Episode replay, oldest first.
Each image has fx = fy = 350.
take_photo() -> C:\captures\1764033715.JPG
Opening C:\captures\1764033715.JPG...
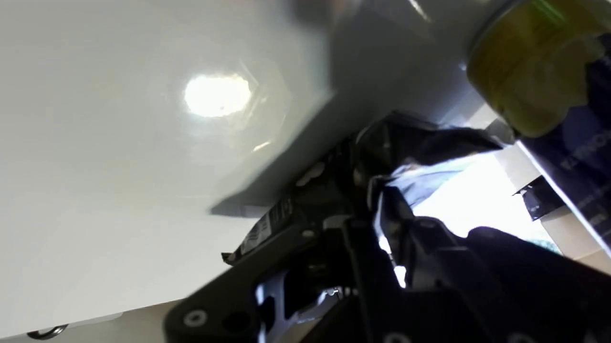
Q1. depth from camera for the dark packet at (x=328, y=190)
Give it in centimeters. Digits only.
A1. 17.5

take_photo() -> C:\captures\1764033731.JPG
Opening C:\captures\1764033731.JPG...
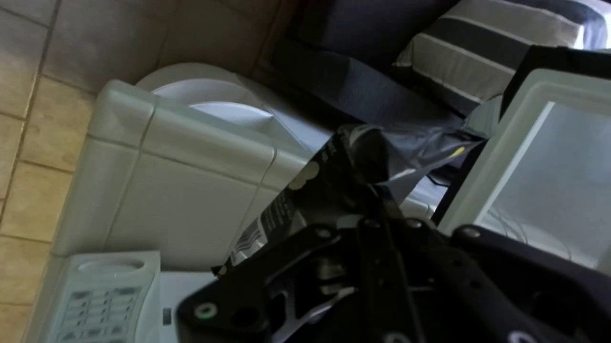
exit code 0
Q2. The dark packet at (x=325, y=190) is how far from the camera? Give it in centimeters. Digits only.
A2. 17.0

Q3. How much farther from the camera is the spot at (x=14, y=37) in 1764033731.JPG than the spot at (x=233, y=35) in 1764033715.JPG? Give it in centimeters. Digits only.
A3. 89.0

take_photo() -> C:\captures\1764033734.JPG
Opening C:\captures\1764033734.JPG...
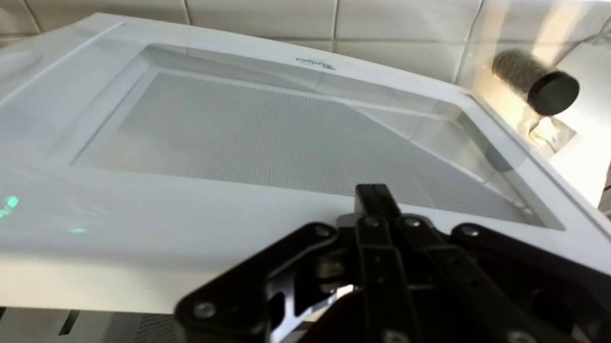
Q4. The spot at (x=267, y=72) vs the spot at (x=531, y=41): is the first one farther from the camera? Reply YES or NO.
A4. NO

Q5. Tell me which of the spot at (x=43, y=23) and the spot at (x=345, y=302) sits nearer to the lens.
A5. spot at (x=345, y=302)

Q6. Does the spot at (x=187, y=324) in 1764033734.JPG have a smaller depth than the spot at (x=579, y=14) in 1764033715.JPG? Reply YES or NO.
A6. YES

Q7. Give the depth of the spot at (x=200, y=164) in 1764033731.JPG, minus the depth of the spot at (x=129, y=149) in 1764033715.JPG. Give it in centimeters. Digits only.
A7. 28.0

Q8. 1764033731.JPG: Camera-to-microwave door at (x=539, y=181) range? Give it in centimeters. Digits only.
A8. 52.8

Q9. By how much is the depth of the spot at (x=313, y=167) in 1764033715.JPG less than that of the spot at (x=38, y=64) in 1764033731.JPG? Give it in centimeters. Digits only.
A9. 86.0

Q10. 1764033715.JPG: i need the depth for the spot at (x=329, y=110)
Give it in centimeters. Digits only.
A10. 17.3

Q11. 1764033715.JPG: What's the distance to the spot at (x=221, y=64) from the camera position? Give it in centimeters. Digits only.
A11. 13.2

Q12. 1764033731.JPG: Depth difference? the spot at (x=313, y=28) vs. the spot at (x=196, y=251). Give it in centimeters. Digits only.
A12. 49.6

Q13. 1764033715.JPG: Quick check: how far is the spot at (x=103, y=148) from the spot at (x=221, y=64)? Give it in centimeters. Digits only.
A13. 6.5

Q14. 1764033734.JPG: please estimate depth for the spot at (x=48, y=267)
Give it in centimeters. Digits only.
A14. 13.1

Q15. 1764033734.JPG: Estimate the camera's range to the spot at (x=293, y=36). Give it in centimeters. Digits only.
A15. 38.4

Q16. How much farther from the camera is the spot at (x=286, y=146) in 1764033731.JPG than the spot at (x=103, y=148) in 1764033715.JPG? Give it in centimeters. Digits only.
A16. 34.4

